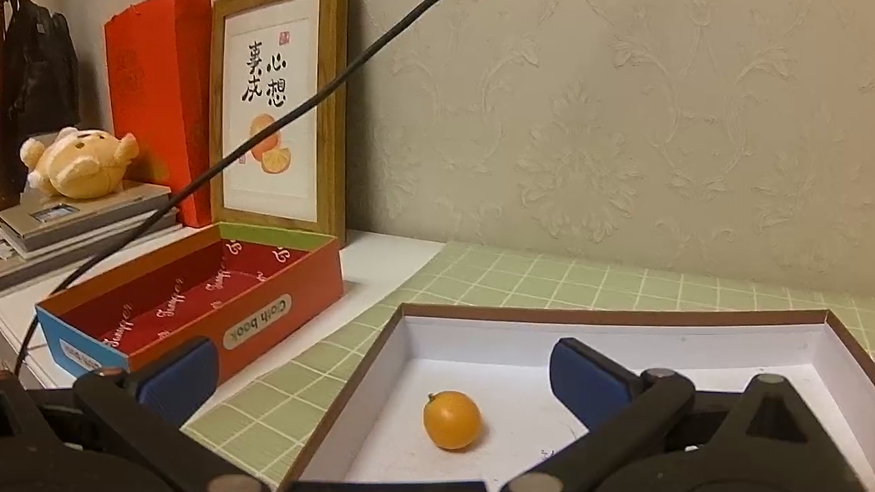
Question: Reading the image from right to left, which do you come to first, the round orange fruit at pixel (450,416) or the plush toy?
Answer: the round orange fruit

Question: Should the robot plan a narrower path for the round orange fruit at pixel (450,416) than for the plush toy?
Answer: yes

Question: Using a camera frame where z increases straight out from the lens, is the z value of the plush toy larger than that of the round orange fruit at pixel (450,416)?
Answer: yes

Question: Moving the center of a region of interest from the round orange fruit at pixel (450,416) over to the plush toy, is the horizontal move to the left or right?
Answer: left

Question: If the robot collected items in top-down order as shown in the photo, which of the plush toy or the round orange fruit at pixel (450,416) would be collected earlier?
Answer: the plush toy

